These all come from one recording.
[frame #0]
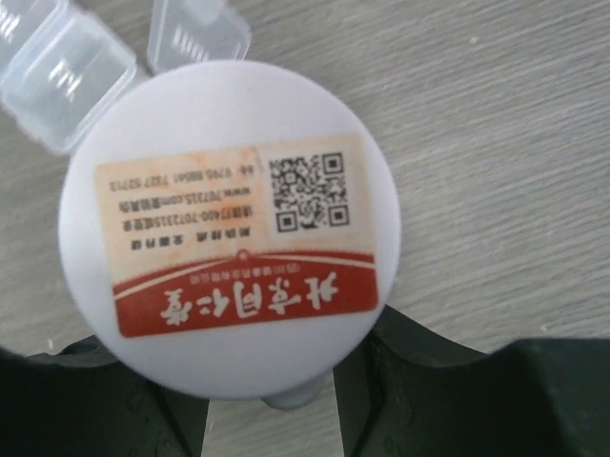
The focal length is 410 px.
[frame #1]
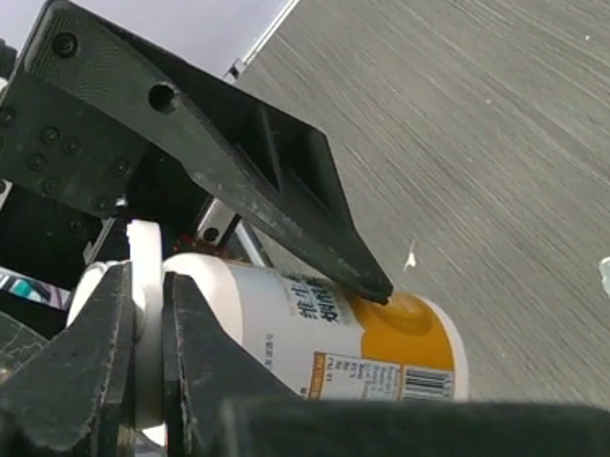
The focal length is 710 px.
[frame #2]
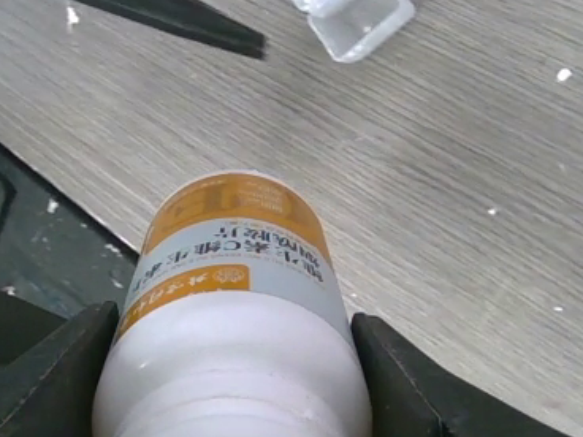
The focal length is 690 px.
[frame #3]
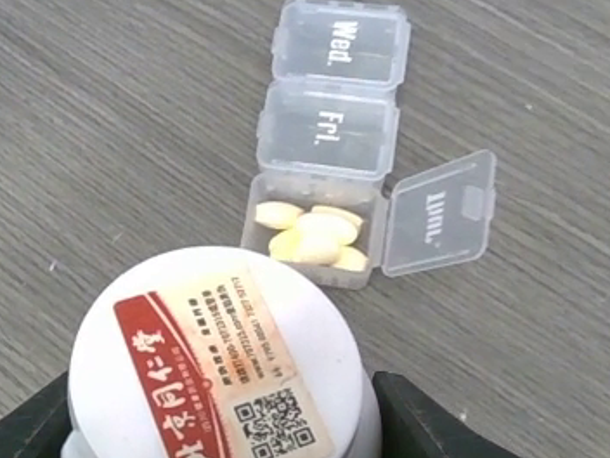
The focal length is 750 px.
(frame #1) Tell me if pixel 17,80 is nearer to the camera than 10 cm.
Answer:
no
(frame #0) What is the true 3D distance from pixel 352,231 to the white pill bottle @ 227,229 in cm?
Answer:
2.0 cm
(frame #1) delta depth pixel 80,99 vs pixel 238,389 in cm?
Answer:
11.2 cm
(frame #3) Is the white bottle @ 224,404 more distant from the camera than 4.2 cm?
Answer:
yes
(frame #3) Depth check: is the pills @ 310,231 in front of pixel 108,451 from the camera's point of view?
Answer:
no
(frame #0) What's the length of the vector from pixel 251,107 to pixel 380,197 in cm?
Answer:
2.5 cm
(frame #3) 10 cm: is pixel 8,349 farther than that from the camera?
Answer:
yes
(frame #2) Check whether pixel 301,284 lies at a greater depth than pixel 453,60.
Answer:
no
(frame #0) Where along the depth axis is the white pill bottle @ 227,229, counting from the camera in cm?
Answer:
6.5 cm
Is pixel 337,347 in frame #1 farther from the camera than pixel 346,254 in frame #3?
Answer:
no
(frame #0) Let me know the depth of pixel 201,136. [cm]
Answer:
6.4 cm
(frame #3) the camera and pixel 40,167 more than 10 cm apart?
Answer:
yes
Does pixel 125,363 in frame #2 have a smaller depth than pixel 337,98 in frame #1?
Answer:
yes
